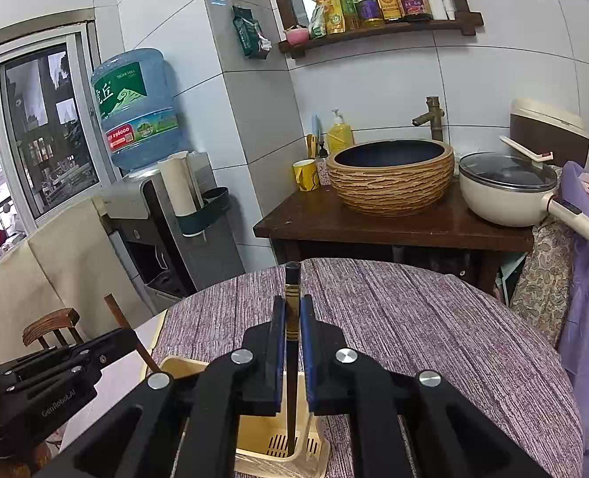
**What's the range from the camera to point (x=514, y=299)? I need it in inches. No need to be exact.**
around 20 in

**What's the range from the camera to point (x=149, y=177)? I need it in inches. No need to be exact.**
around 26 in

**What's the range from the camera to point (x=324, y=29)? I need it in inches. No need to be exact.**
around 29 in

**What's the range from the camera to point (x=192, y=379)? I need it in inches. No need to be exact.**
around 3 in

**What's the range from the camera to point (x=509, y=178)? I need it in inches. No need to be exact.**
around 18 in

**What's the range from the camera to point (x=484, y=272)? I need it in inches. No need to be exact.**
around 23 in

